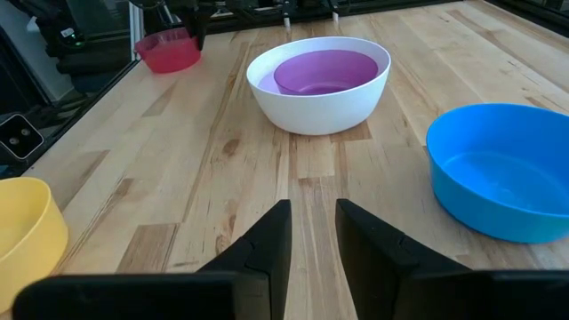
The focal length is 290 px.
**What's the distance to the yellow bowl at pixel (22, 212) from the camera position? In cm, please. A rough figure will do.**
In this image, the depth of the yellow bowl at pixel (22, 212) is roughly 26 cm.

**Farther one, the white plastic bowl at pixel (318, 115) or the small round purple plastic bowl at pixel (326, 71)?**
From the camera's viewpoint, the farther of the white plastic bowl at pixel (318, 115) and the small round purple plastic bowl at pixel (326, 71) is the small round purple plastic bowl.

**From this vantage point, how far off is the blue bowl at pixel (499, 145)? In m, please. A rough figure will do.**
The distance between the lens and the blue bowl at pixel (499, 145) is 0.26 m.

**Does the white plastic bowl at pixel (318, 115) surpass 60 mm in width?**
Yep

